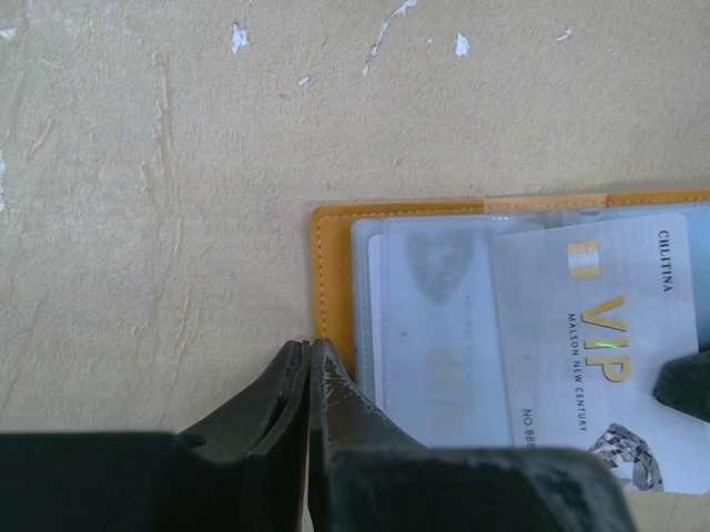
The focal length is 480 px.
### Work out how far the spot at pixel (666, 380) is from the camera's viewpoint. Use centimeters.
From where the picture was taken, the spot at pixel (666, 380) is about 14.2 centimeters away.

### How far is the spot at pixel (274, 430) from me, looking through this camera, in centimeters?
Measured from the camera, the spot at pixel (274, 430) is 7.7 centimeters away.

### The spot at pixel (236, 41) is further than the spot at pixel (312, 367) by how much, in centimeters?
From the viewpoint, the spot at pixel (236, 41) is farther than the spot at pixel (312, 367) by approximately 2.7 centimeters.

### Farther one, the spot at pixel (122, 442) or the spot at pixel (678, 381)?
Given the spot at pixel (122, 442) and the spot at pixel (678, 381), the farther one from the lens is the spot at pixel (678, 381).

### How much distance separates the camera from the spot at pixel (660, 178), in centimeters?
Measured from the camera, the spot at pixel (660, 178) is 17.4 centimeters away.

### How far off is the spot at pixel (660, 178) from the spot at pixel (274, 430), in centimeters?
A straight line from the spot at pixel (274, 430) to the spot at pixel (660, 178) would be 16.6 centimeters long.

